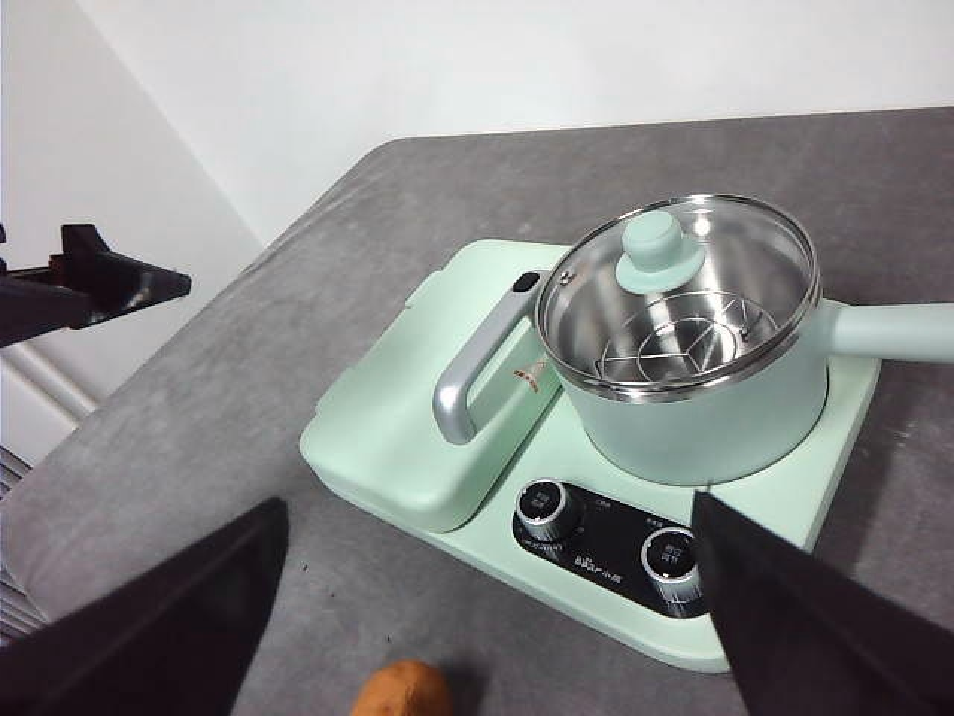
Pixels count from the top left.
Q1. Advance the TCP 12 cm along its approach direction: would it remain short of the lid seen at <678, 291>?
A1. Yes

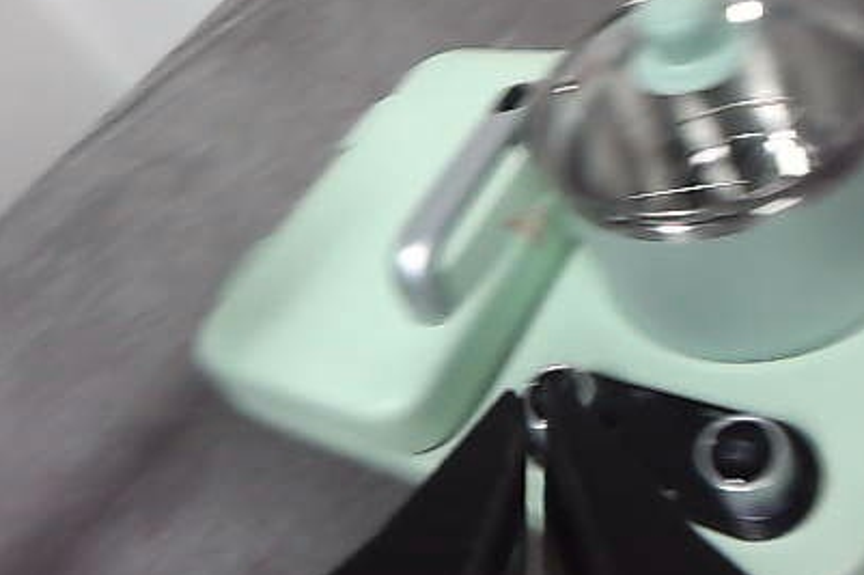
Q2. Advance the TCP 10 cm along its approach direction: would it remain short of the pot seen at <750, 235>?
A2. Yes

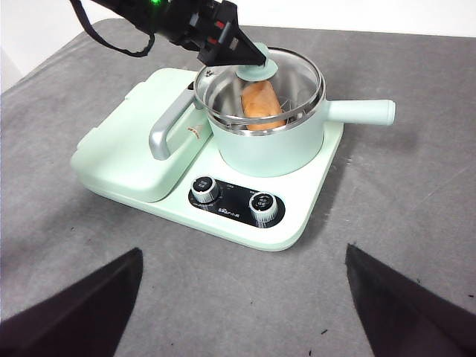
Q3. Advance the TCP 16 cm along its approach direction: would it remain short of the orange-brown potato seen at <259, 103>?
A3. Yes

